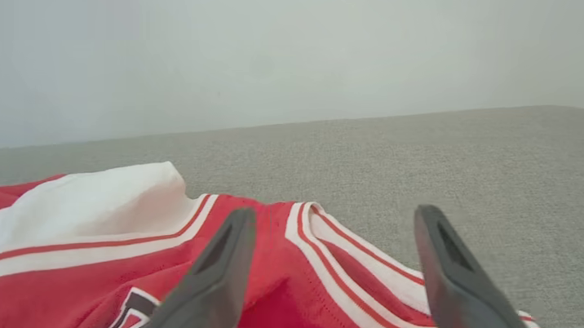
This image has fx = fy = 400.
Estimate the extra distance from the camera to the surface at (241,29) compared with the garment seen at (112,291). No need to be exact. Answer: Roughly 0.38 m
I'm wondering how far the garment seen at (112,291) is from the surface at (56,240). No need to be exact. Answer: Roughly 0.05 m
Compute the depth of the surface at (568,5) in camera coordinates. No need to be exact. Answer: Roughly 0.52 m
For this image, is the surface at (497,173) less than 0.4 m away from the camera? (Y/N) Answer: Y
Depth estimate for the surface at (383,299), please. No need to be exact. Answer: Roughly 0.19 m
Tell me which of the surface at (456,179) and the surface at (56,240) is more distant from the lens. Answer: The surface at (456,179)
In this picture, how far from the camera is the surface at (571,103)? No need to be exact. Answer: Roughly 0.57 m
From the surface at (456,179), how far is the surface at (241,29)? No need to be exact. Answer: Roughly 0.39 m
